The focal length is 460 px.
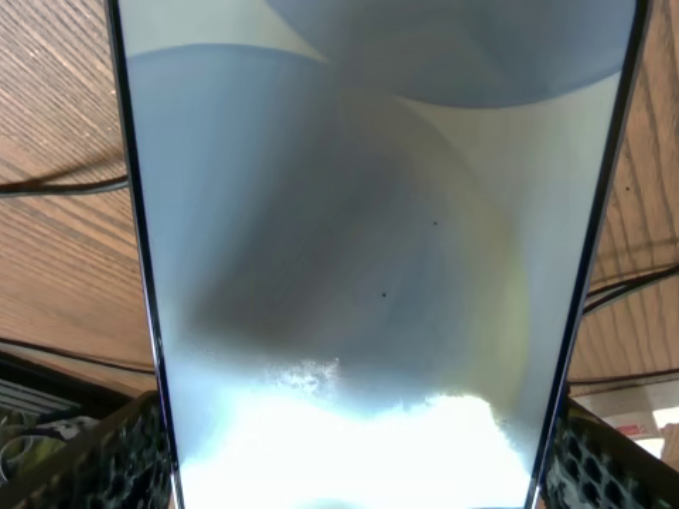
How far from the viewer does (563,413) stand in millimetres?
81

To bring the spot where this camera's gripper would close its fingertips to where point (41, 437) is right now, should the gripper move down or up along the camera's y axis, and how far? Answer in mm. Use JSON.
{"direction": "down", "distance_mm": 120}

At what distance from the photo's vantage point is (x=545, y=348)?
0.076 meters

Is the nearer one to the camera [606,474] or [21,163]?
[606,474]

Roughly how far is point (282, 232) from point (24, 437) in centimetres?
43.7

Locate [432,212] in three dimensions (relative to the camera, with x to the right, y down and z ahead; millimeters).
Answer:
(14, -6, 69)

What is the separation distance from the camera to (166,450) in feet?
0.295

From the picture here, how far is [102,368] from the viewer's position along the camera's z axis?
1.218ft

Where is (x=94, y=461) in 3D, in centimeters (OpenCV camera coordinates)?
(-3.6, 3.0, 6.9)

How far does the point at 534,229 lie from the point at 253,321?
0.155 ft

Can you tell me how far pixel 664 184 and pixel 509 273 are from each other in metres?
0.175

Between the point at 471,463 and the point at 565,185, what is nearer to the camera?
the point at 565,185

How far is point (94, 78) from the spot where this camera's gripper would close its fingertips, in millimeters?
143

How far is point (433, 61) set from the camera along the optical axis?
0.201 feet

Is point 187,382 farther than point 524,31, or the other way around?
point 187,382

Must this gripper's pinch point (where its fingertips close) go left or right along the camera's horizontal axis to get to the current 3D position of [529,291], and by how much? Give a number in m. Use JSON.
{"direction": "right", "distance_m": 0.026}

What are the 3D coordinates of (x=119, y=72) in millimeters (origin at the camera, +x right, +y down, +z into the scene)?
(-31, -26, 67)

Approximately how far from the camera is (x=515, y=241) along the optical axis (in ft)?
0.228

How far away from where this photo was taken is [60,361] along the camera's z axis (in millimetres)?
361

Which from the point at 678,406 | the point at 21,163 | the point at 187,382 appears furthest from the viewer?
the point at 678,406

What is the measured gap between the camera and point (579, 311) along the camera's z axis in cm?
7.3

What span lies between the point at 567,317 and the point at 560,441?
1.00 inches

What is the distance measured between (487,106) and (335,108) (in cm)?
2.1

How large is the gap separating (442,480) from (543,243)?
0.051m

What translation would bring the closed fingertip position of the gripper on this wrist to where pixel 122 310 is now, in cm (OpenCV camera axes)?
(-14.0, 0.1, 20.0)

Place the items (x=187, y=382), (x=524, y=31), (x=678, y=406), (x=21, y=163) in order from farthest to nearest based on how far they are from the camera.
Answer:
1. (x=678, y=406)
2. (x=21, y=163)
3. (x=187, y=382)
4. (x=524, y=31)

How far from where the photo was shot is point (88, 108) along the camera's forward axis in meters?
0.170
